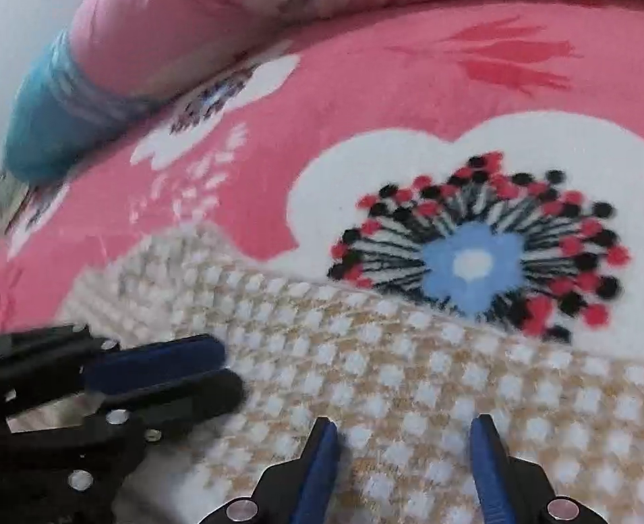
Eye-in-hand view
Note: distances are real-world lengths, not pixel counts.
The straight-line distance between point 133,446 and point 601,132 is 253 millimeters.
The straight-line distance between point 611,88 and point 349,24 is 341 millimeters.
The straight-line distance between point 232,475 and point 193,297 is 90 millimeters.
Comparing how far point 193,297 and point 349,24 are from the camera, the nearer is point 193,297.
